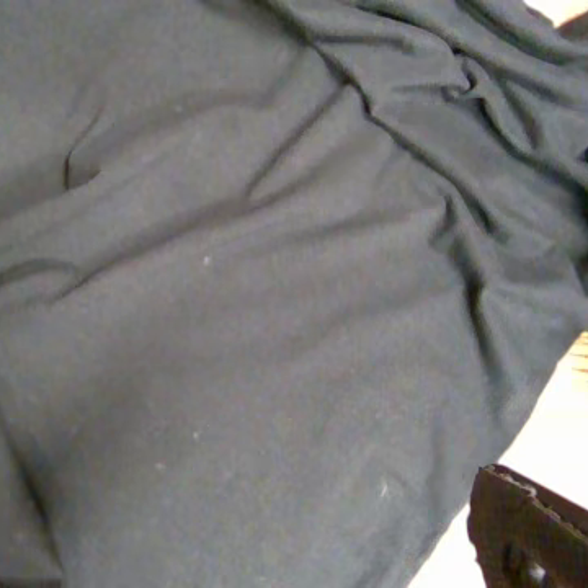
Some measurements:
Tell me whether the jaws would still fall short of the black fabric at <191, 253> once pushed 100 millimetres along their axis. Write 1 for yes and 0 for no. 1
From the wrist camera, does the black fabric at <191, 253> show up left or right of the gripper? left
